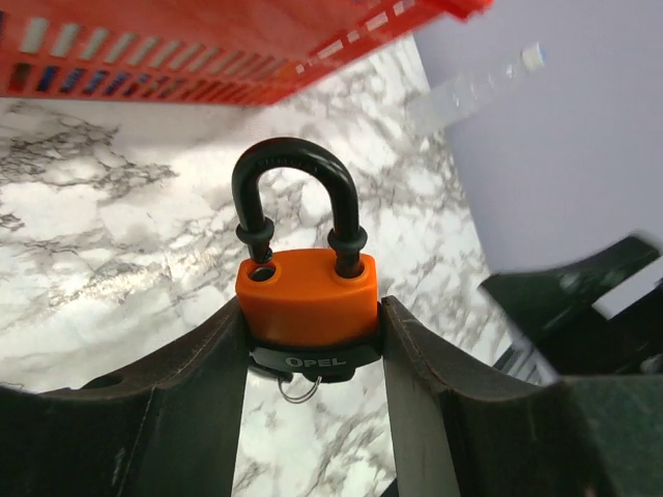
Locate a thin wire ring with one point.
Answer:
(297, 390)

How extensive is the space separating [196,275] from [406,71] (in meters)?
0.552

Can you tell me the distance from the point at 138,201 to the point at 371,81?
1.391ft

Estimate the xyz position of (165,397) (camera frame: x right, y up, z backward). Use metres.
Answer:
(-0.028, -0.024, -0.067)

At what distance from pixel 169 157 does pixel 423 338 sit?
32.0 centimetres

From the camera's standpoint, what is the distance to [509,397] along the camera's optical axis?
0.201 ft

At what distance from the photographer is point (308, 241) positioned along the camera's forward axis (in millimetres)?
448

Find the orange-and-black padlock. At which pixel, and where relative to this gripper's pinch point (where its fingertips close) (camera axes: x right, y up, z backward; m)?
[308,295], offset (-0.001, 0.007, 0.036)

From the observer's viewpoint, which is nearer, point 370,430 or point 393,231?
point 370,430

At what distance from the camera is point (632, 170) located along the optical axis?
62.5cm

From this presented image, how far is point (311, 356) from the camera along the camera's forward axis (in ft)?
0.421

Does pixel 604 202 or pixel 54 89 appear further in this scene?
pixel 604 202

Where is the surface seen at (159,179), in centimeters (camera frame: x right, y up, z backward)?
(-14.8, 6.2, -34.1)

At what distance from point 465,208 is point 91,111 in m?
0.618

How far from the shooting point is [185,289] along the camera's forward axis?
336mm

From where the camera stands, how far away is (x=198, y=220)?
1.178 feet

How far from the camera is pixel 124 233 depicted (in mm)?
312

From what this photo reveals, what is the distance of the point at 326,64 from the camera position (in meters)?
0.357

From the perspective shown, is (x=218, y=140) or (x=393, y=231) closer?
(x=218, y=140)
